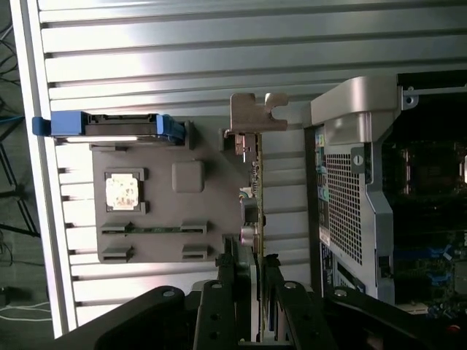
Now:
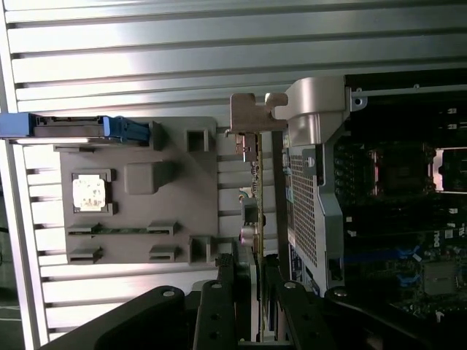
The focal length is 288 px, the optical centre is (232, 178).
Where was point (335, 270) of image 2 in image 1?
[385, 268]
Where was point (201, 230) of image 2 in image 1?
[232, 228]
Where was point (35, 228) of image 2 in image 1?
[66, 227]
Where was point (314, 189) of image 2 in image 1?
[360, 187]
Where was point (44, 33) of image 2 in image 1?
[77, 33]
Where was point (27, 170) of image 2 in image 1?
[58, 169]
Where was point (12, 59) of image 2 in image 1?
[45, 58]
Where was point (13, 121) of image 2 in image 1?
[65, 119]
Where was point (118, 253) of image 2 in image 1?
[149, 252]
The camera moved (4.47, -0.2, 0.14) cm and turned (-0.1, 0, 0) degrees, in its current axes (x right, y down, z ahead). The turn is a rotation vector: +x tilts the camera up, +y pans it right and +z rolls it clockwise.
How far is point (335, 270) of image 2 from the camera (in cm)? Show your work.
In image 1: (385, 268)
Lens distortion: small
Corrected for the turn = (385, 268) rotated by (0.1, 0, 0) degrees = (385, 267)
Shift in x = 385 − 335 = 50 px
Pixels from centre = 385 − 232 = 153 px
Depth = (focal length × move right − pixels from centre × move ahead) / shift = (288 × 4.47 − 153 × 0.14) / 50 = (1287.36 − 21.42) / 50 = 1265.94 / 50 = 25.3 cm
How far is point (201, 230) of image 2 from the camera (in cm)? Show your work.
In image 1: (232, 228)
Lens distortion: small
Corrected for the turn = (232, 228) rotated by (0.1, 0, 0) degrees = (232, 227)
Shift in x = 232 − 201 = 31 px
Pixels from centre = 232 − 232 = 0 px
Depth = (focal length × move right − pixels from centre × move ahead) / shift = (288 × 4.47 − 0 × 0.14) / 31 = (1287.36 − 0) / 31 = 1287.36 / 31 = 41.5 cm
